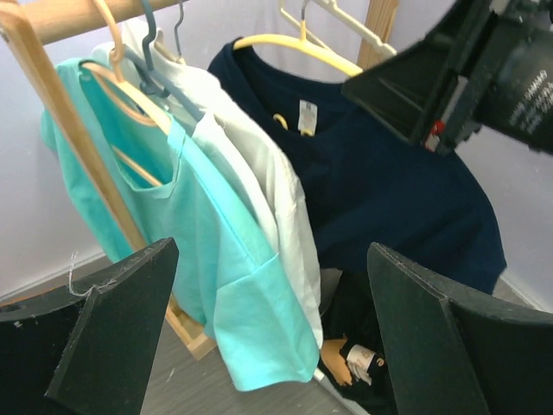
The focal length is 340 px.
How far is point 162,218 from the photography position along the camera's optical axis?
39.8 centimetres

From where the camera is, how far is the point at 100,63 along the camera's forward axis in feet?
1.16

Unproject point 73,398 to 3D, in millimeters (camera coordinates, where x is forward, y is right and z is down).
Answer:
(76, -46, 43)

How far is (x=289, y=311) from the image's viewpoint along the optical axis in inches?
12.72

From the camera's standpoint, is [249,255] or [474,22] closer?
[474,22]

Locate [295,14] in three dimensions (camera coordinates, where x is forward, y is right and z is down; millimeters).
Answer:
(670, 38, -388)

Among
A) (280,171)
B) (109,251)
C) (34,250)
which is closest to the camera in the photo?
(280,171)

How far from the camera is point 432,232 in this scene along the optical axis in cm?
28.6

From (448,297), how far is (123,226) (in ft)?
1.35

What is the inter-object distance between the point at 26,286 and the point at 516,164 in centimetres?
106.6

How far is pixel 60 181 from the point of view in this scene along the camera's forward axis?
641 millimetres

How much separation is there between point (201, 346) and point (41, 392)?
581 mm

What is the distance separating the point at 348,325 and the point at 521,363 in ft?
1.67

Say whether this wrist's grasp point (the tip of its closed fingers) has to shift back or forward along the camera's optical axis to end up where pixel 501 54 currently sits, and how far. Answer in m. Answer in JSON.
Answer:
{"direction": "forward", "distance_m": 0.019}

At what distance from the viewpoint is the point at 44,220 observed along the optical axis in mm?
677

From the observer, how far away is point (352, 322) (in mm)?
534

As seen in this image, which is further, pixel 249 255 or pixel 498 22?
pixel 249 255

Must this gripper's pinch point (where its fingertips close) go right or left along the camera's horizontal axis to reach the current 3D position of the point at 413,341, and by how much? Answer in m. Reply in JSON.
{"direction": "right", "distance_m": 0.043}

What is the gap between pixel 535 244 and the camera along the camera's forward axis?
0.69 m

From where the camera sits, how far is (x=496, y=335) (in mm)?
63

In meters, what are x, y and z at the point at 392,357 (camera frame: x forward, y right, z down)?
(0.118, 0.041, 0.052)

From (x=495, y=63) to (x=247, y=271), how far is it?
0.23m

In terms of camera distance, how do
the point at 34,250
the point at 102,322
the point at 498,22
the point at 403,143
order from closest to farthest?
the point at 102,322 < the point at 498,22 < the point at 403,143 < the point at 34,250

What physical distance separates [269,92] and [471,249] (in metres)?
0.25

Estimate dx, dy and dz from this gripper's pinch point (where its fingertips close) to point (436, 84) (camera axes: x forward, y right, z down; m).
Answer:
(0.048, 0.097, -0.090)

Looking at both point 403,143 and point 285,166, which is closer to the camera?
point 403,143

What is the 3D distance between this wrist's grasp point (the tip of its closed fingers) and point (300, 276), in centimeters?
20.8
